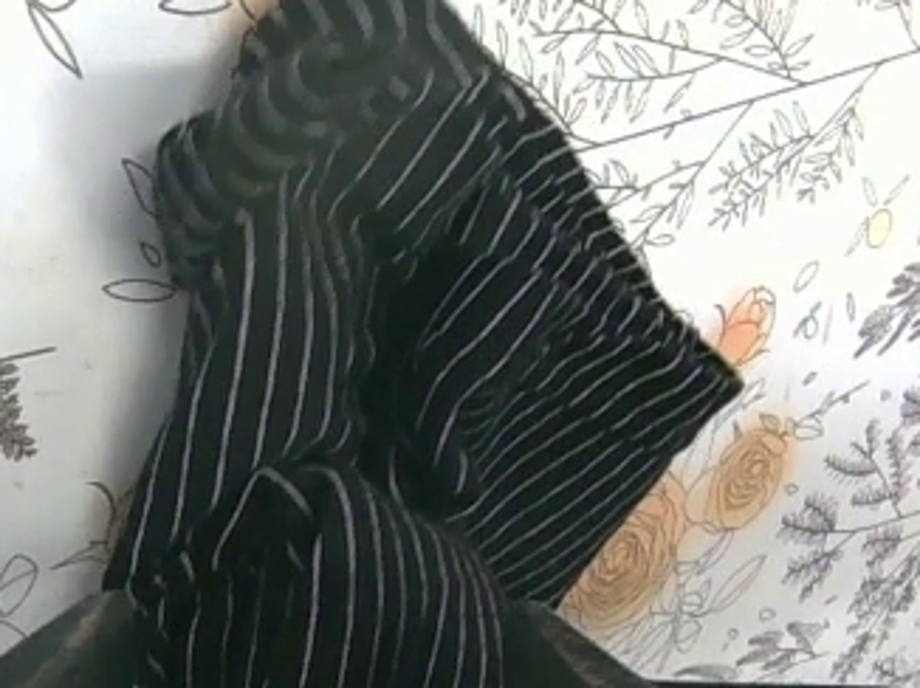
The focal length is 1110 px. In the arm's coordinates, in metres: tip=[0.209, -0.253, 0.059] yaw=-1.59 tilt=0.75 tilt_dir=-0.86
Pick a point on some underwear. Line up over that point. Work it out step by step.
Underwear: at (404, 373)
Where the gripper would land: (273, 594)
Offset right in the picture ≈ 0.035 m
Offset up in the picture ≈ 0.023 m
Picture right, in the arm's axes = (cos(yaw), sin(yaw)) = (cos(-1.59), sin(-1.59)) = (-0.019, -1.000)
Picture up, in the arm's axes = (-sin(yaw), cos(yaw)) = (1.000, -0.019)
Move = offset right × picture right + offset up × picture up = 0.035 × (-0.019, -1.000) + 0.023 × (1.000, -0.019) = (0.022, -0.035) m
Goal = tip + move = (0.209, -0.253) + (0.022, -0.035) = (0.231, -0.288) m
Distance to move = √(0.022² + (-0.035)²) = 0.041 m
Already lined up (within 0.02 m)? 0.041 ≥ 0.02, so no
